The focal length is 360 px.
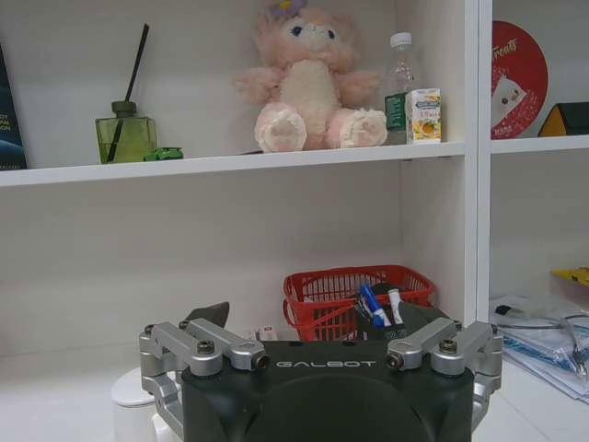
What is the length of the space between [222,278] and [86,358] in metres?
0.288

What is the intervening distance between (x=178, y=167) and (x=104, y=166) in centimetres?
10.5

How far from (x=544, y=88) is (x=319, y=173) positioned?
1.438 ft

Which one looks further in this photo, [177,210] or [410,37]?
[177,210]

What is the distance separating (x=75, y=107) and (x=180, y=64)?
0.205 metres

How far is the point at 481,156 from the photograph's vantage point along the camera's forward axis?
1.638 ft

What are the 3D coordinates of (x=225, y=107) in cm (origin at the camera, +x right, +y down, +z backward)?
(-13.3, -22.6, -68.2)

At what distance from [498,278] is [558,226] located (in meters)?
0.173

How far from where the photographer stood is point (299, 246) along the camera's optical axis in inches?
28.95

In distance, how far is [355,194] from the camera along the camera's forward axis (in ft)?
2.402

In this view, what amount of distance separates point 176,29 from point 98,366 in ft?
2.045

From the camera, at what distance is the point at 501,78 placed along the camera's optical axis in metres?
0.650

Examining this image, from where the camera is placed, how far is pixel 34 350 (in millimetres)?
713

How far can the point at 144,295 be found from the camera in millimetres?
719

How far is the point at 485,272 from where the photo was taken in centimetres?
52.6

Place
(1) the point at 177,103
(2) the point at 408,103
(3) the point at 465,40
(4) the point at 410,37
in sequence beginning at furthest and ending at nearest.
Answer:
(1) the point at 177,103, (4) the point at 410,37, (2) the point at 408,103, (3) the point at 465,40

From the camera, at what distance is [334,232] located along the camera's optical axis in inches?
29.09

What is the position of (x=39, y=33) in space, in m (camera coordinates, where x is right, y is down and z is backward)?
(-0.450, -0.339, -0.629)

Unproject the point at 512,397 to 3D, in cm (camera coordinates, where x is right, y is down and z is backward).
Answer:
(29.1, 22.9, -48.7)

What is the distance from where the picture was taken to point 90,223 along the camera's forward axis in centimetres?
69.0

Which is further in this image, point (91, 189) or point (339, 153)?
point (91, 189)

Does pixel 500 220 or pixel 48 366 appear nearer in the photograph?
pixel 48 366

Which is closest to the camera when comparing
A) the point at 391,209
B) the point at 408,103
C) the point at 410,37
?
the point at 408,103
